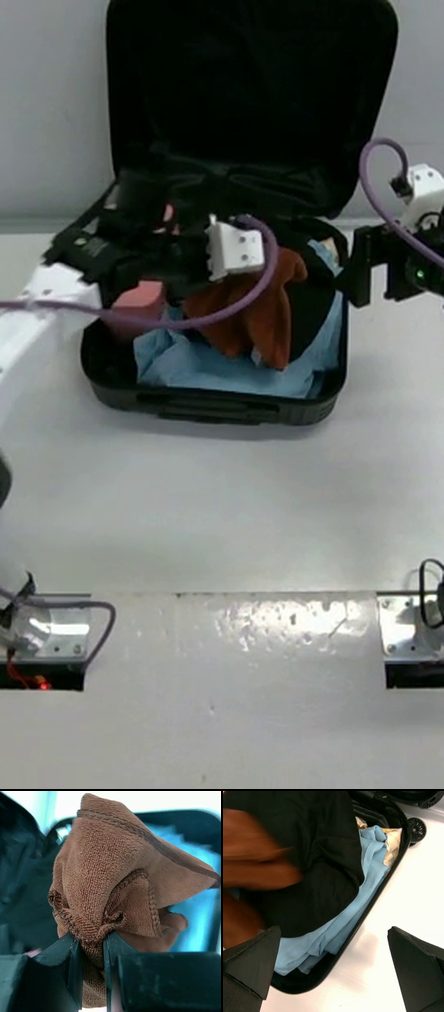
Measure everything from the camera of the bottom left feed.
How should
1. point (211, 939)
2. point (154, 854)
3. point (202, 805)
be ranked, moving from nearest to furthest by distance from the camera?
point (154, 854) < point (211, 939) < point (202, 805)

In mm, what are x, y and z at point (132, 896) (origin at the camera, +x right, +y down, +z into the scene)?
(15, -4, 132)

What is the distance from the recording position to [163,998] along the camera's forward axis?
0.097ft

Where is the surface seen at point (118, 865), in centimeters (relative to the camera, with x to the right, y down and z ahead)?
(0.5, -2.2, 11.1)

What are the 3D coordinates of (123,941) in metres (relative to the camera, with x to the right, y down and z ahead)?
(0.007, 0.021, 0.097)

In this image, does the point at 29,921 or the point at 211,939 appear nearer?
the point at 211,939

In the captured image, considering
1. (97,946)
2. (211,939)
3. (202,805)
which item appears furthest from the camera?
(202,805)

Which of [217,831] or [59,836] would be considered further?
[59,836]

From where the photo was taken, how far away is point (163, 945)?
18.1 centimetres

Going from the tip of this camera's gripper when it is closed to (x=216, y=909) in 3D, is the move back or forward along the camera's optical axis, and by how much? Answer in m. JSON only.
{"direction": "forward", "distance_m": 0.104}

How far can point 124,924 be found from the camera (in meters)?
0.129

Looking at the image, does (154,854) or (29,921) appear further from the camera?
(29,921)

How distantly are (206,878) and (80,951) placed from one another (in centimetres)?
14.7

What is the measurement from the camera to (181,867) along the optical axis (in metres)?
0.162

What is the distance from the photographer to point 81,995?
99 mm

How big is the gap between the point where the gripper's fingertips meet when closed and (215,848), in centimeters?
23.8

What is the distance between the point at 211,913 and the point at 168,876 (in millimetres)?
136

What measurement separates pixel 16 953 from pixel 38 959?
0.399 meters

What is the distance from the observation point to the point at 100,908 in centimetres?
10.8

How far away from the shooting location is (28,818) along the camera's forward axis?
1.299 ft

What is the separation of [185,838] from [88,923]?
271 mm

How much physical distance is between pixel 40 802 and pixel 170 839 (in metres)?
0.462

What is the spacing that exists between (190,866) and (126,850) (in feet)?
0.274

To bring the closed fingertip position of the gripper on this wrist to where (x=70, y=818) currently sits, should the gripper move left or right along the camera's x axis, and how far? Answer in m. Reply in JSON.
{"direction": "left", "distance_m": 0.076}

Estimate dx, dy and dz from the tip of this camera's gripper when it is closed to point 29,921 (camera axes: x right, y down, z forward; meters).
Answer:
(-0.167, 0.026, 0.243)

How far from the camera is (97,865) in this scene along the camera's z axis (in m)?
0.108

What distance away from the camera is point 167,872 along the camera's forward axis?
15.7 centimetres
